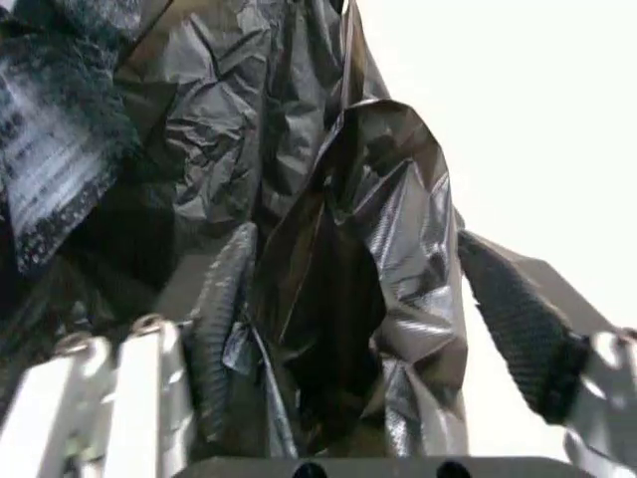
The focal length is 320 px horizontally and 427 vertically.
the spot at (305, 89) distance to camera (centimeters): 22
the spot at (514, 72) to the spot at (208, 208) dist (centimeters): 25
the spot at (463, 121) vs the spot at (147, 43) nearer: spot at (147, 43)
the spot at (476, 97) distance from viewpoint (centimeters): 26
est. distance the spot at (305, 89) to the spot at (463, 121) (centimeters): 14
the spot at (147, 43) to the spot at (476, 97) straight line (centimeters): 25
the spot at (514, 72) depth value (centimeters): 26
